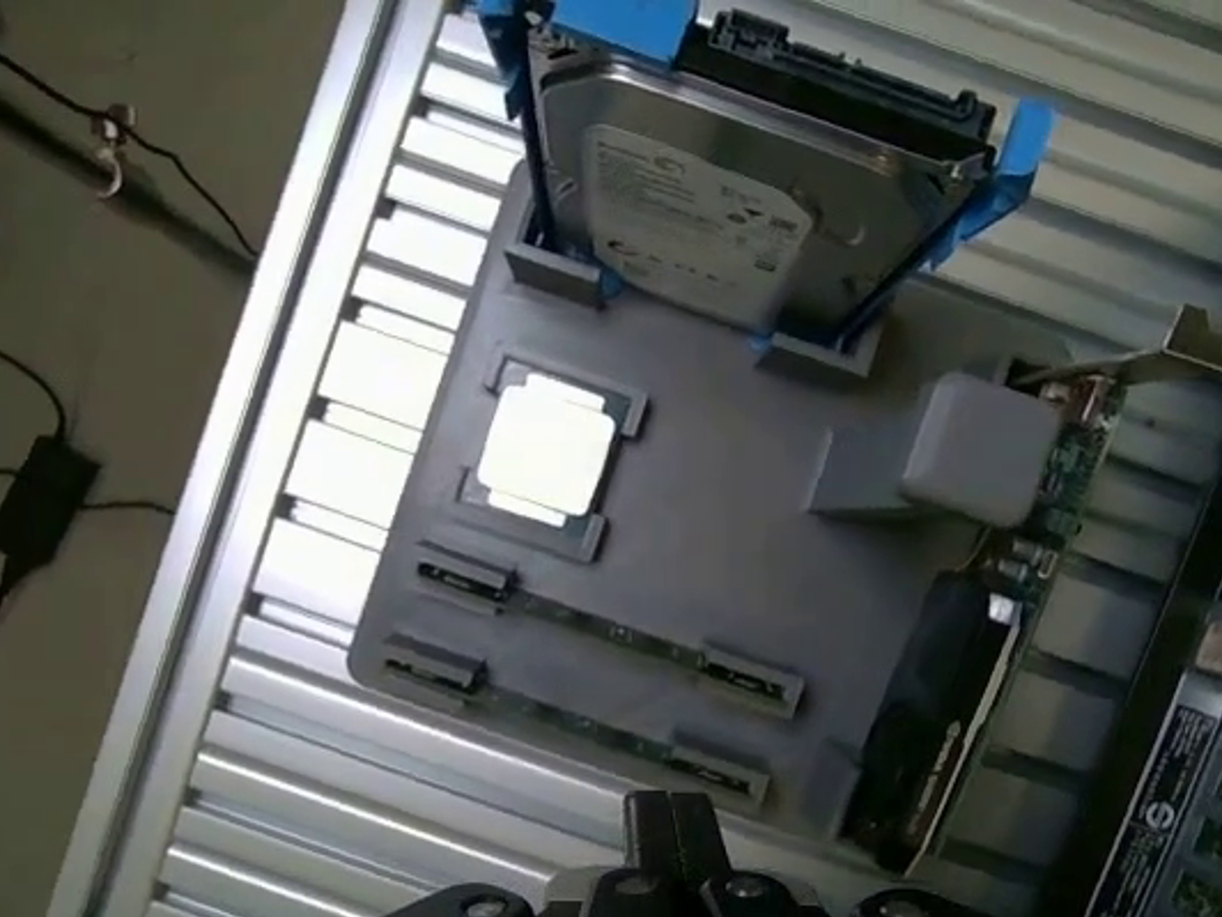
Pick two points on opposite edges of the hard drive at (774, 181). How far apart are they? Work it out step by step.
Physical size ≈ 10.0 cm
Edge pixels: (533, 97), (943, 241)
Size in the image = √((943 − 533)² + (241 − 97)²) = 435 px
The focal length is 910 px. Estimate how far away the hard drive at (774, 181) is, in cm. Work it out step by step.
Depth = focal length × physical size / size in the image = 910 × 10.0 / 435 = 20.9 cm
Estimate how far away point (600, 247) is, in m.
0.292
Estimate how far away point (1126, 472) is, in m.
0.340
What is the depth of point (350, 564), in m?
0.346
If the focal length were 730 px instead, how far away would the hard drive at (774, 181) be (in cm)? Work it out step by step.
Depth = focal length × physical size / size in the image = 730 × 10.0 / 435 = 16.8 cm
